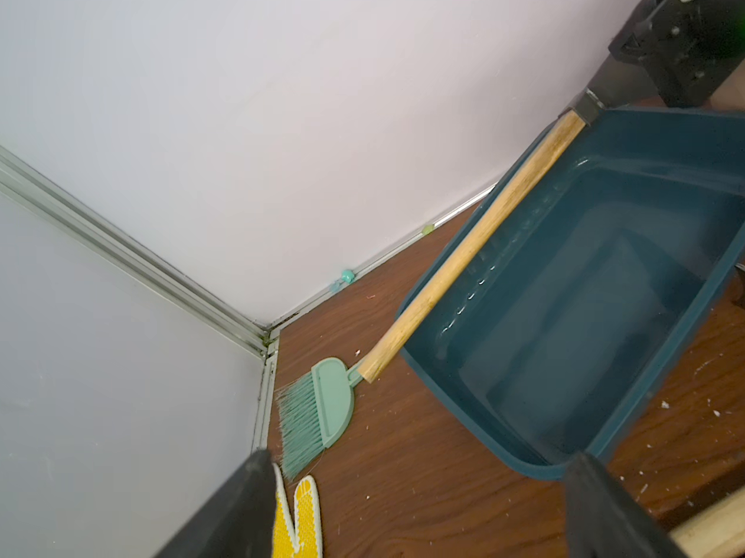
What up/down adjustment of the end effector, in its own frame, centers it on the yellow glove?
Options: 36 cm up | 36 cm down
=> 36 cm down
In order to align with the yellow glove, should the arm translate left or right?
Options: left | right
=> left
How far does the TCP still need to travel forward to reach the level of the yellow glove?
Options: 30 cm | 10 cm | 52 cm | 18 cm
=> 18 cm
